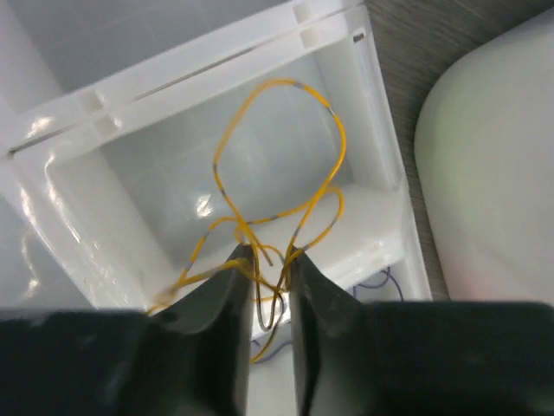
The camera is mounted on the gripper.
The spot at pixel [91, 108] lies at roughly 125 millimeters from the camera.
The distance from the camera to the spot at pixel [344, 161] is 244 millimeters.
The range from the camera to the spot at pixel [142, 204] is 217 millimeters.
